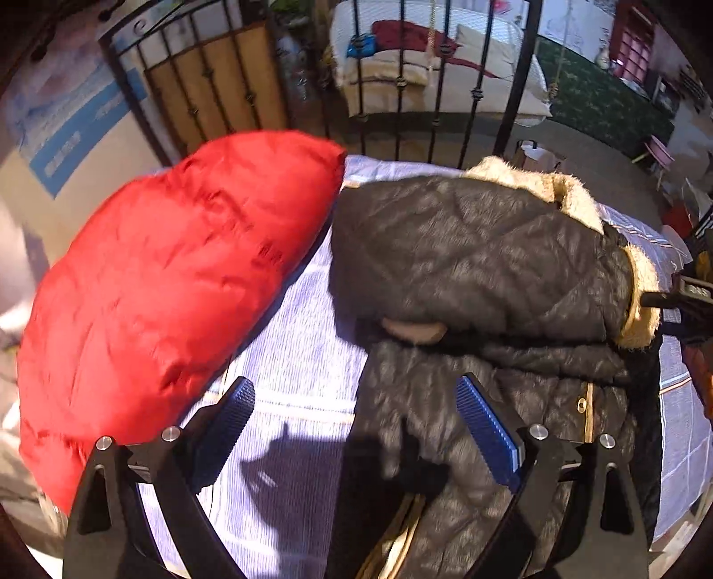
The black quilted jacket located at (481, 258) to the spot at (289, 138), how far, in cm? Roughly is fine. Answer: 25 cm
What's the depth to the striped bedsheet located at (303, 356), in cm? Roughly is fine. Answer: 28 cm
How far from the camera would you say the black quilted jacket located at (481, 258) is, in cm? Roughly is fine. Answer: 19 cm
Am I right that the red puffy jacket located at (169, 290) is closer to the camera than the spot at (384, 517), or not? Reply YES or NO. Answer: NO
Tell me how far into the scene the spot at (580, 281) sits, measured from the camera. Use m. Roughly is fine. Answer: 0.17 m
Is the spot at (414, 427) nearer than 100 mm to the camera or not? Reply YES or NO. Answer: NO
